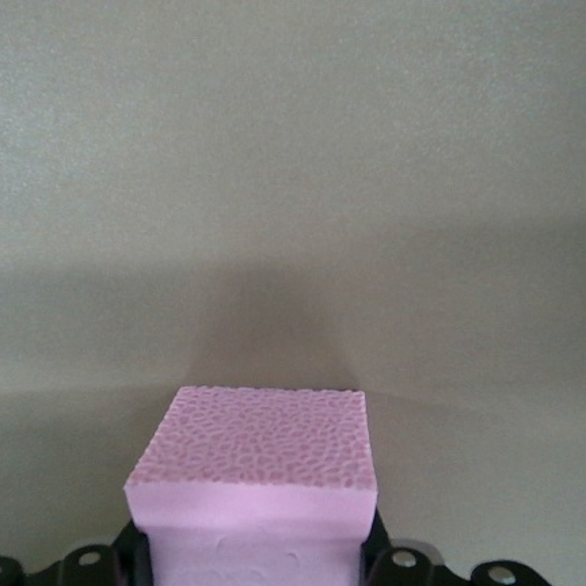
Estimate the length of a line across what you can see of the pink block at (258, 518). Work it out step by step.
True span ≈ 5.6 cm
Edges: (133, 518), (372, 518)
Span in pixels = 372 - 133 = 239 px
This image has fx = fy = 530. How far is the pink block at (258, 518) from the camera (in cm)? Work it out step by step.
Depth = focal length * true span / span in pixels = 530 * 5.6 / 239 = 12.4 cm
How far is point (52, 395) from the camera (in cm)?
17.8
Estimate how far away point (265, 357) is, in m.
0.17
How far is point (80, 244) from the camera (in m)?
0.16
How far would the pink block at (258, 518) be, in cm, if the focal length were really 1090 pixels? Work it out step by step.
Depth = focal length * true span / span in pixels = 1090 * 5.6 / 239 = 25.5 cm
